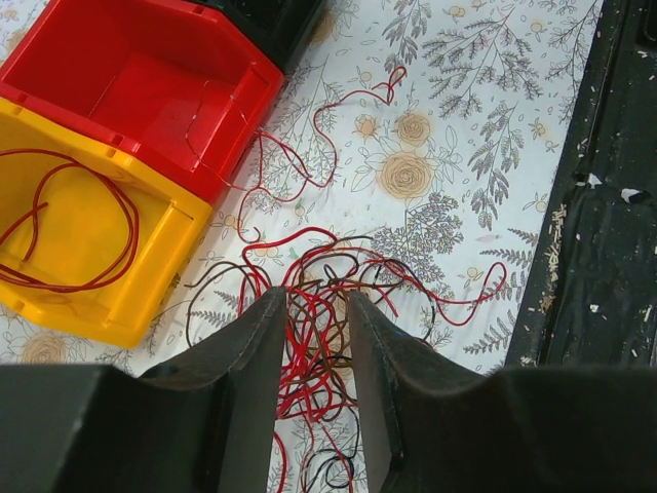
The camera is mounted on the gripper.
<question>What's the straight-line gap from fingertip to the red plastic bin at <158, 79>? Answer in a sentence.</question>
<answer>The red plastic bin at <158, 79> is 31.9 centimeters away.</answer>
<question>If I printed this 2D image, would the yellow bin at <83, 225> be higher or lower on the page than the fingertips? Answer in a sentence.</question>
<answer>In the 2D image, the yellow bin at <83, 225> appears higher than the fingertips.</answer>
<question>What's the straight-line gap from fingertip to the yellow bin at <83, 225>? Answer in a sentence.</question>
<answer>The yellow bin at <83, 225> is 28.4 centimeters away.</answer>
